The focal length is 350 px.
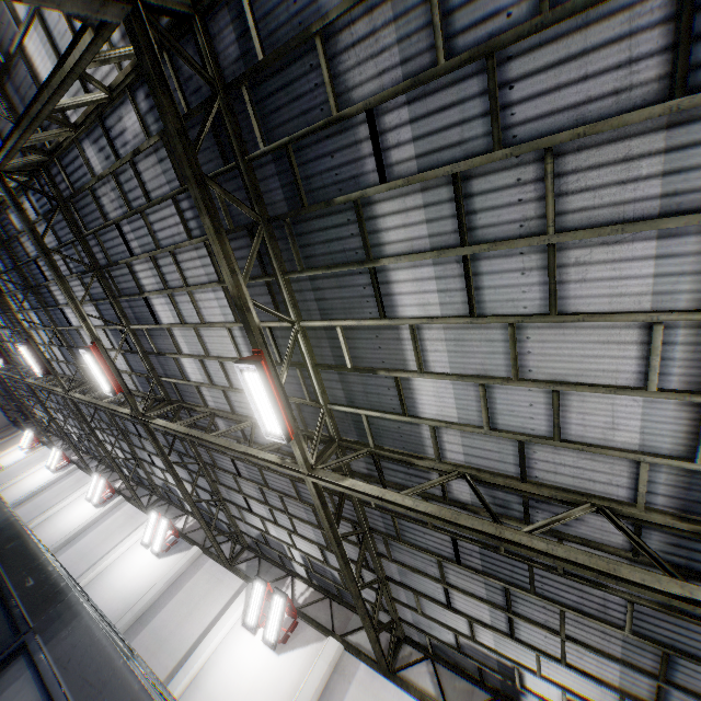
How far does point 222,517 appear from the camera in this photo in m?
15.5

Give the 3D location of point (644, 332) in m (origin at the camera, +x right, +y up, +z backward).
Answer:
(3.21, 0.20, -3.82)

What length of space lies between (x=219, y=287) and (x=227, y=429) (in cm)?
393

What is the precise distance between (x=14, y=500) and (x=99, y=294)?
2191 cm

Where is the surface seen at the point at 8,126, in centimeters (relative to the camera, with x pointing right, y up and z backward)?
(-943, 617, -966)

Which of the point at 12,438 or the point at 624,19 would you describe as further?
the point at 12,438

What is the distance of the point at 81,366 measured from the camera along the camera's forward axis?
1653 cm

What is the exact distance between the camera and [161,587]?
46.5 feet

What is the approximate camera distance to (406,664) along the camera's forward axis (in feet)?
33.0

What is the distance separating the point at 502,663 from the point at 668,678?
12.2 ft

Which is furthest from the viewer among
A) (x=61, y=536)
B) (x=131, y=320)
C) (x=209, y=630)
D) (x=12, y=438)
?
(x=12, y=438)

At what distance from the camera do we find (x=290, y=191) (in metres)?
5.51

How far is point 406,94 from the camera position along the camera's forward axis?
13.2 feet

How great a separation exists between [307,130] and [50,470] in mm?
31820

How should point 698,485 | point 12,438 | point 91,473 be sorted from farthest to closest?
point 12,438 > point 91,473 > point 698,485

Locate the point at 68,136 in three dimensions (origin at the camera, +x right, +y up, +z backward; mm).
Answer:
(-6239, 4737, -7754)

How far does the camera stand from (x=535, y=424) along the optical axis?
5.05m

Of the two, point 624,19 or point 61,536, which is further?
point 61,536

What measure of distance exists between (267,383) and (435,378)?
2.71 metres

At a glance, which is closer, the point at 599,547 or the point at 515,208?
the point at 515,208

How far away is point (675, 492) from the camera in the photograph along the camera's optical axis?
14.5 feet

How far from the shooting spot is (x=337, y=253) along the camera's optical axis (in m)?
5.57

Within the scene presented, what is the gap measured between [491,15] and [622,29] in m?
1.13
